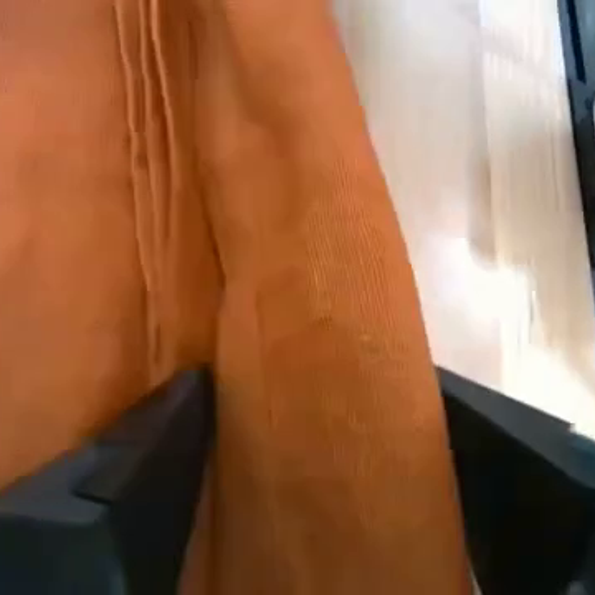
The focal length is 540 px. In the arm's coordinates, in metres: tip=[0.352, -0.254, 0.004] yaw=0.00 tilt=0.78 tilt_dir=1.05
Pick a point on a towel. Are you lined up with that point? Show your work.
Towel: at (321, 412)
Spot straight below the gripper: (307, 396)
Gap right in the image ≈ -0.008 m (measured in the arm's xy plane; from this camera angle, the point appears right of the landing spot)
Gap up in the image ≈ -0.006 m
Image right, in the arm's axes = (cos(yaw), sin(yaw)) = (cos(0.00), sin(0.00)) = (1.000, 0.000)
Image up, in the arm's axes = (-sin(yaw), cos(yaw)) = (0.000, 1.000)
Move = gap right × image right + gap up × image up = -0.008 × (1.000, 0.000) + (-0.006) × (0.000, 1.000) = (-0.008, -0.006) m
New position = tip + move = (0.352, -0.254) + (-0.008, -0.006) = (0.344, -0.260) m
Length of the move = √((-0.008)² + (-0.006)²) = 0.010 m
Lined up (within 0.02 m)? 0.010 < 0.02, so yes
